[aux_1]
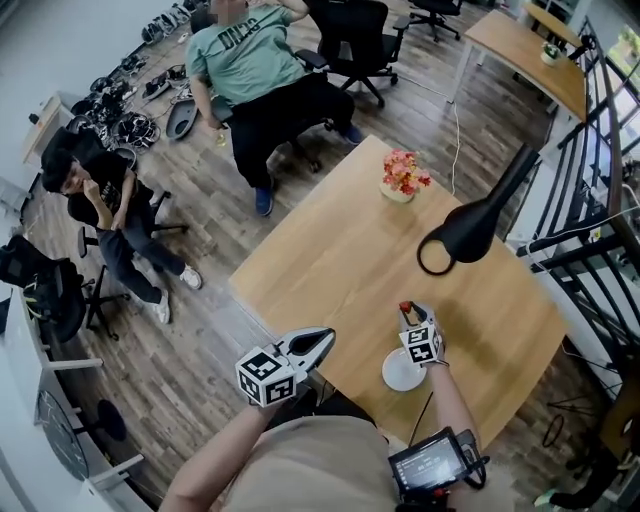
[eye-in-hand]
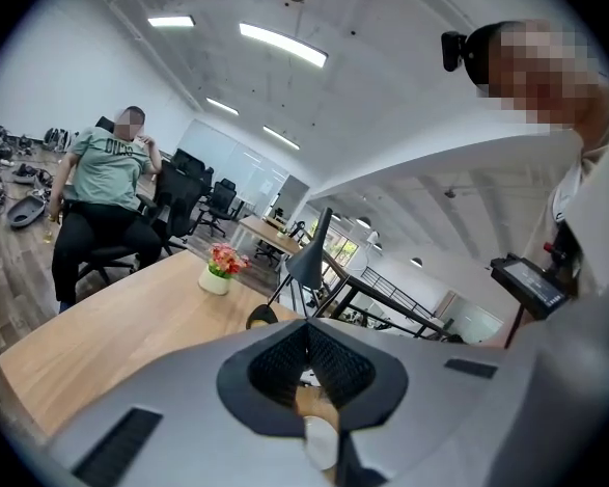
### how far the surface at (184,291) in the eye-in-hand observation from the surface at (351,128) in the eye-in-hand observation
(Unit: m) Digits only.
4.0

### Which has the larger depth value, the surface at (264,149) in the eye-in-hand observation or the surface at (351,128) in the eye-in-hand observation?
surface at (264,149) in the eye-in-hand observation

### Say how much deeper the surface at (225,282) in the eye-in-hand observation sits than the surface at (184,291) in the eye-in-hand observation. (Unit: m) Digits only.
0.1

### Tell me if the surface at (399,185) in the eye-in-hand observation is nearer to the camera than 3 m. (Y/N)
N.

